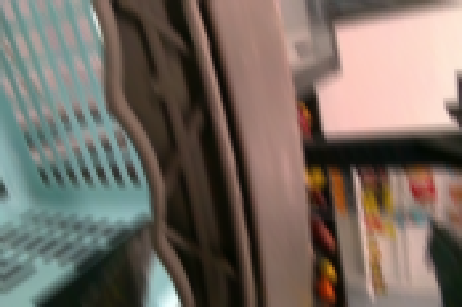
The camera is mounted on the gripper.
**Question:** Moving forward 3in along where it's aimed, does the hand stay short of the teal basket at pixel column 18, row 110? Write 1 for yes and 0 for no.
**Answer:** 1

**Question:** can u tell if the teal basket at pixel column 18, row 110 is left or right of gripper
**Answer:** left

